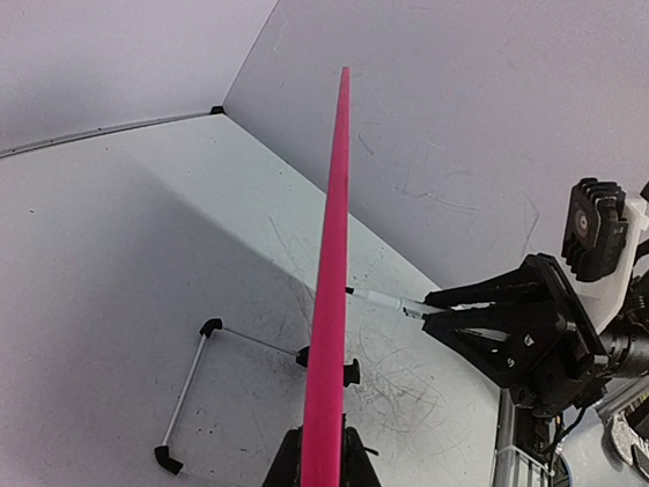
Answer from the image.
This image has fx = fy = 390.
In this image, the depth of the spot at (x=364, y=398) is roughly 414 millimetres.
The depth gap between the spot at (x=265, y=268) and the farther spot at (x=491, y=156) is 127 millimetres.
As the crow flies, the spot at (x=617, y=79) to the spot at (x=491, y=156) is 265 millimetres.
